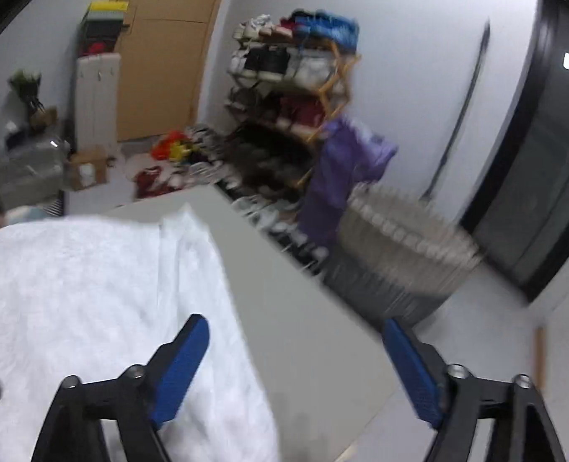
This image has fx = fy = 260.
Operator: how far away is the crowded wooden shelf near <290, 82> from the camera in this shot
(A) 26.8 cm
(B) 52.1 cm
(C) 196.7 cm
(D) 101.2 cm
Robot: D
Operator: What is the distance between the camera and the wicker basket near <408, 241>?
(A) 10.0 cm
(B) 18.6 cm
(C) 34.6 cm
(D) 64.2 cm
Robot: D
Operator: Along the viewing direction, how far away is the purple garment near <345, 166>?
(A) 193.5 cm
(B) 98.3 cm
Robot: B
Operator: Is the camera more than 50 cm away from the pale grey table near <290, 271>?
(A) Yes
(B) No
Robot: B
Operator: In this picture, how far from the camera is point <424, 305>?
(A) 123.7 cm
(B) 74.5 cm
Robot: B
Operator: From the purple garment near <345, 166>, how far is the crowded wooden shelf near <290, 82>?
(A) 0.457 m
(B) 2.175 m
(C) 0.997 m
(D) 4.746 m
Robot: A
